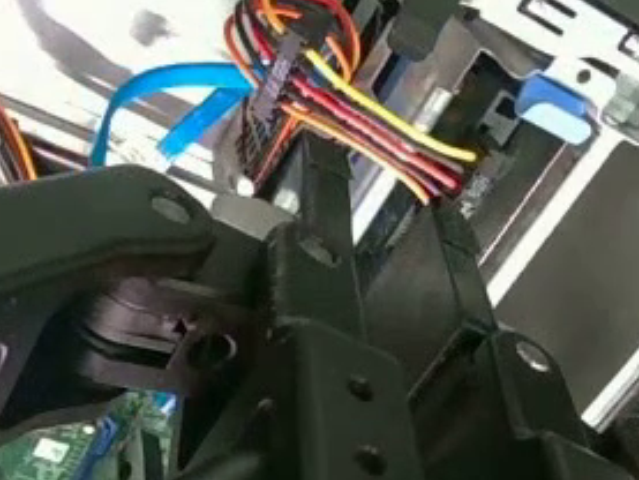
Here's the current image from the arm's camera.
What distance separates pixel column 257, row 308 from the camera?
roughly 115 mm
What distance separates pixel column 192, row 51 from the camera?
roughly 346 mm
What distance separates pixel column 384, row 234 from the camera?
roughly 224 mm
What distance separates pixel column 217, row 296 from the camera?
roughly 113 mm
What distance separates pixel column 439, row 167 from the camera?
roughly 206 mm
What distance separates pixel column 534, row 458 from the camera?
roughly 102 mm
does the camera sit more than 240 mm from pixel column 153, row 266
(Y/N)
N
